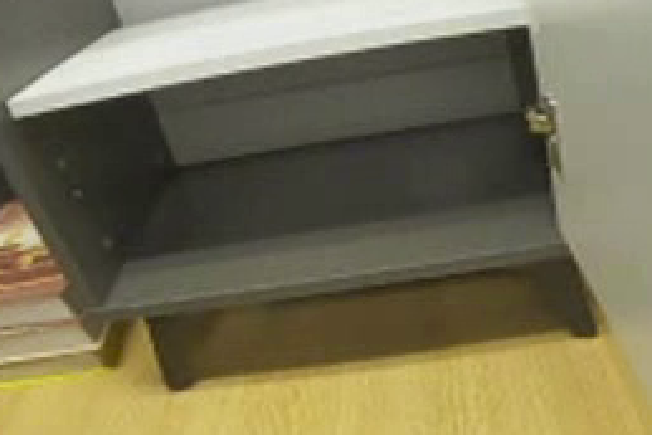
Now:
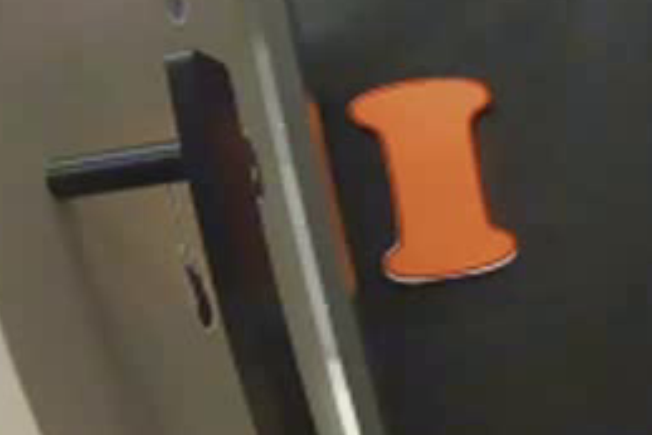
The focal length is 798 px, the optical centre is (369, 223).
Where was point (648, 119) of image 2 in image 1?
out of view
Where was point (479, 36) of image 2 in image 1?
out of view
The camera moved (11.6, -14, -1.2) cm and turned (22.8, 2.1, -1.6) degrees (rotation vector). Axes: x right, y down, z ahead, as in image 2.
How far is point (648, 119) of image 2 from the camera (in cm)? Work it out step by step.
In image 1: out of view, so can't triangulate
Depth ≈ 111.6 cm
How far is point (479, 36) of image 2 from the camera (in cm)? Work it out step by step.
In image 1: out of view, so can't triangulate
Depth ≈ 110.5 cm
